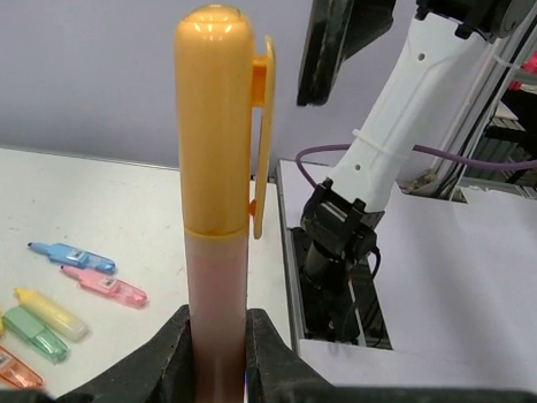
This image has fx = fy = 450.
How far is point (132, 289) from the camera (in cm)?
54.8
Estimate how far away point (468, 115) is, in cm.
72.7
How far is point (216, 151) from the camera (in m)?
0.087
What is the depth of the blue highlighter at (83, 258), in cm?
59.1
